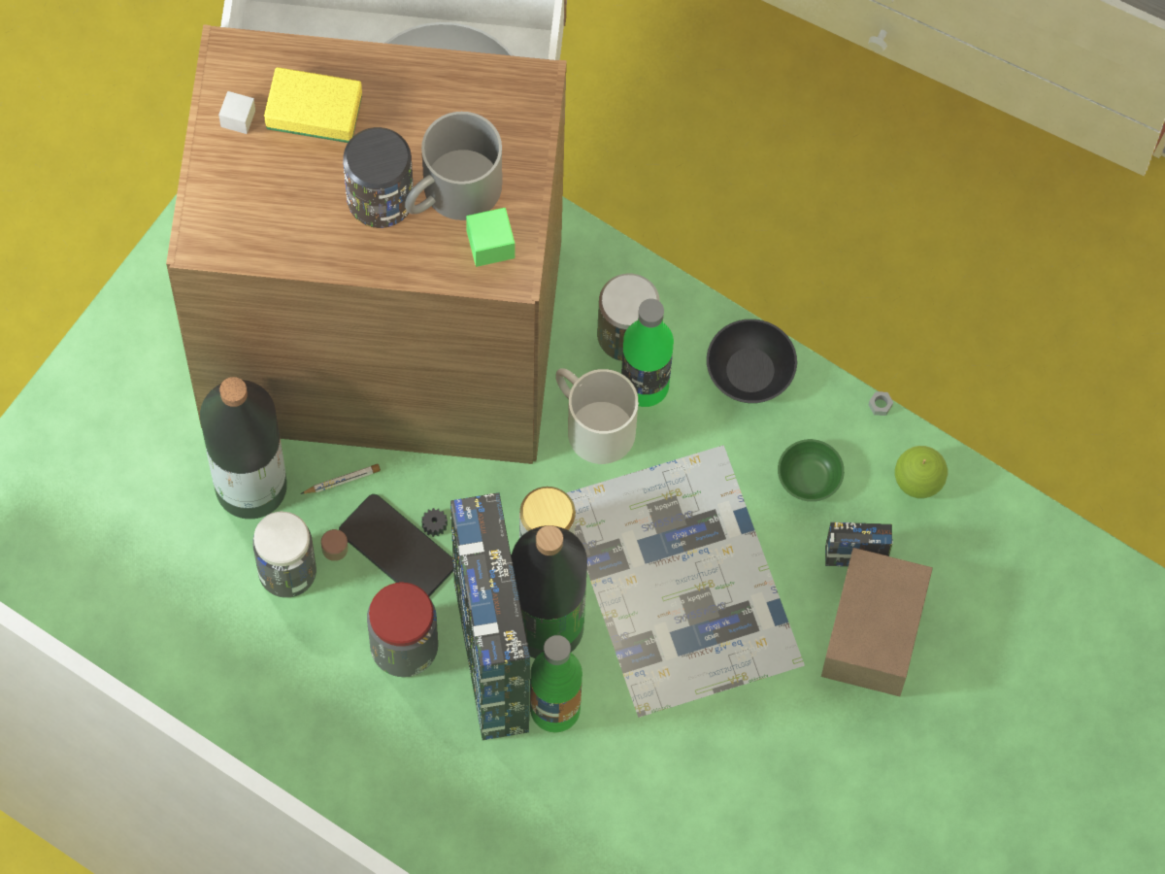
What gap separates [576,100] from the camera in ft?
18.569

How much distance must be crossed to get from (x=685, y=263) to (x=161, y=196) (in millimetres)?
783

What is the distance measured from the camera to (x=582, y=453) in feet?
15.053

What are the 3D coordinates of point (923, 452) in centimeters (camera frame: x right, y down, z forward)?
(41.2, 1.8, 455.1)

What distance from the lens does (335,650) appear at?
14.785 feet

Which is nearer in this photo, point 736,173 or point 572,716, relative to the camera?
point 572,716

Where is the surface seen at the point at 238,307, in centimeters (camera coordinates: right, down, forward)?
(-38.6, -14.5, 423.2)

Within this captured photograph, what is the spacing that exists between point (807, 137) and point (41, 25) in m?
1.166

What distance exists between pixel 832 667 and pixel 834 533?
159 millimetres

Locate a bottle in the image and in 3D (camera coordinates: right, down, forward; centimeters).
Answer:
[649,353], at (7.9, -9.9, 448.4)

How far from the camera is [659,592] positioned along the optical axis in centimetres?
453.9

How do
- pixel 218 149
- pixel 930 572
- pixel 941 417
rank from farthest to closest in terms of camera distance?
pixel 941 417 → pixel 930 572 → pixel 218 149

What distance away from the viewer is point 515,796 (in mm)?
4445

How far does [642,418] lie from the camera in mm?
4621

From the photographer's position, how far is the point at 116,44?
568.1 cm

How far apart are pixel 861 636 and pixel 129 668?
871 millimetres

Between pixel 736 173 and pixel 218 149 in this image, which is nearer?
pixel 218 149

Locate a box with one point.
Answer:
(857, 539)

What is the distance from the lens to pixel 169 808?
448.2 cm
